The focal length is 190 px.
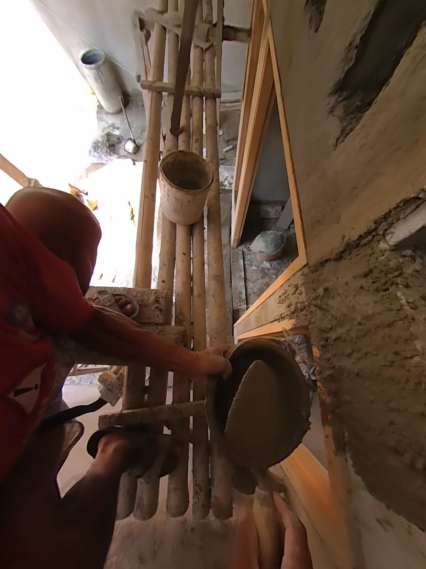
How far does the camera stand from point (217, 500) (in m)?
0.539

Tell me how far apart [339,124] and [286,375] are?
0.539 m

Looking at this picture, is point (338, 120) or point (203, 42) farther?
point (203, 42)

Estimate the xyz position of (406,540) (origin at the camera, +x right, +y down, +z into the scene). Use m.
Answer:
(0.260, 0.343, 0.250)

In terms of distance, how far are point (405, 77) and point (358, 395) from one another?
48.4 cm

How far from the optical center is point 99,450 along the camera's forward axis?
1.606ft

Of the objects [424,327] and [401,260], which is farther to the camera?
[401,260]

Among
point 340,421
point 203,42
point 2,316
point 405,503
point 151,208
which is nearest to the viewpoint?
point 2,316

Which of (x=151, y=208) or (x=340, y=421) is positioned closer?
(x=340, y=421)

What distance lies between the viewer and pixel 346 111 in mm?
398

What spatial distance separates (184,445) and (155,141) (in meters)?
1.391

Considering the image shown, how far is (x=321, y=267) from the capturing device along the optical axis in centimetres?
45.4

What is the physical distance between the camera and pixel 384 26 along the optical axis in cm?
33.5

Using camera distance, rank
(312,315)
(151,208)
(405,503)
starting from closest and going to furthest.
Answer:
(405,503) < (312,315) < (151,208)

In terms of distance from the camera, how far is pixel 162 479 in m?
0.697

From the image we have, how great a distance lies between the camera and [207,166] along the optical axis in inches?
27.42

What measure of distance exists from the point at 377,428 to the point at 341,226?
13.64 inches

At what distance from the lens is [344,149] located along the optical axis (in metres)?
0.373

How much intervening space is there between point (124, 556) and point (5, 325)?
69.0 centimetres

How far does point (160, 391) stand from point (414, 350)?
2.107 feet

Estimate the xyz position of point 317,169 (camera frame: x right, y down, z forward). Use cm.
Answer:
(26.2, -28.8, 46.8)

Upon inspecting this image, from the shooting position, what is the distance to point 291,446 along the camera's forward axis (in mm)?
406

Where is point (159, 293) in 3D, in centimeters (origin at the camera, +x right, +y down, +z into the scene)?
(-18.8, 3.0, 65.2)
